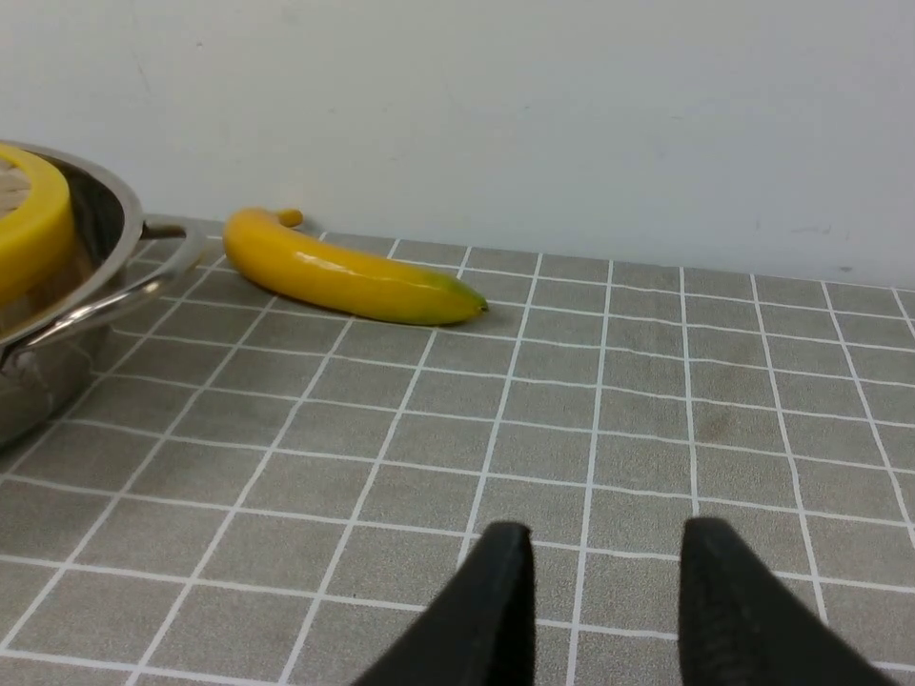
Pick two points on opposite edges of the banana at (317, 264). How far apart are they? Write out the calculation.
Actual size: about 15.5 cm
Edge pixels: (226, 226), (453, 322)
Size in pixels = sqrt((453 - 226)^2 + (322 - 226)^2) = 246 px
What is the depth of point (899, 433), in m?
0.445
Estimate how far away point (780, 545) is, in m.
0.368
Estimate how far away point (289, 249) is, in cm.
50.2
